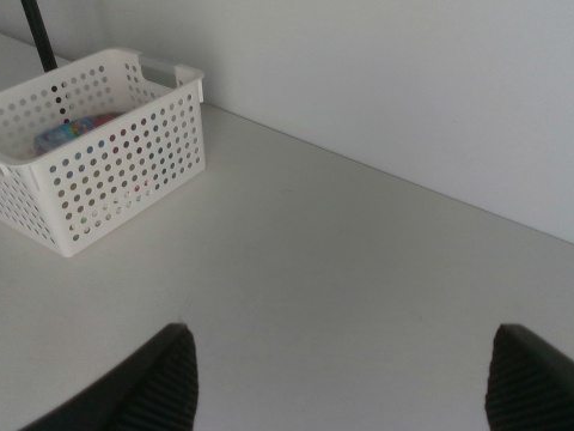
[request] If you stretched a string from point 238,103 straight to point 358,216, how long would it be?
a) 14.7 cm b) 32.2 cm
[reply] b
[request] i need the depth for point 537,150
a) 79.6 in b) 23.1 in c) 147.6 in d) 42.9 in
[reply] b
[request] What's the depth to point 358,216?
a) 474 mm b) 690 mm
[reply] b
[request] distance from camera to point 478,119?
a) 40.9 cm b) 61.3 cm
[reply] b
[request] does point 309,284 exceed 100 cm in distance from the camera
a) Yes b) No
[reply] b
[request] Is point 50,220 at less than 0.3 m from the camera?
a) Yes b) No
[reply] b
